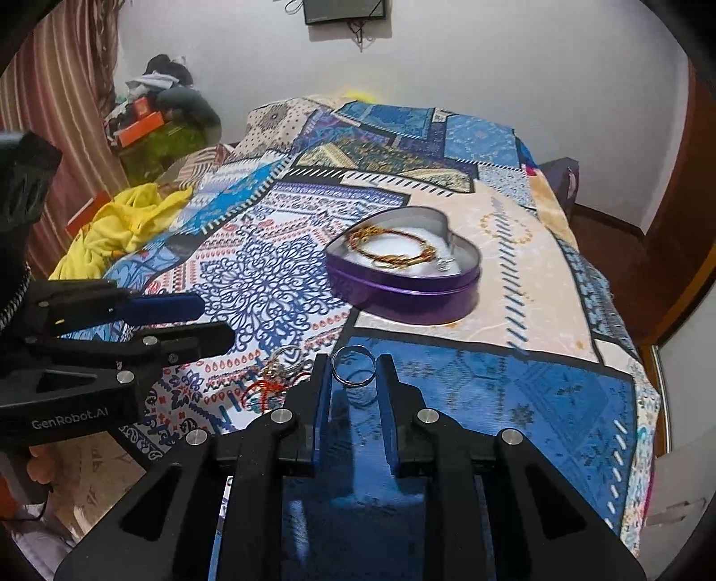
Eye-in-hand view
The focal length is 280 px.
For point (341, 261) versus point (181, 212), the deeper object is point (181, 212).
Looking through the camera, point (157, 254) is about 21.9 cm away.
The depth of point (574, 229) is 117.4 cm.
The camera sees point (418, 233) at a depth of 20.5 cm.
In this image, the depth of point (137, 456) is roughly 10.3 cm.
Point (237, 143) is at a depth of 91.9 cm.
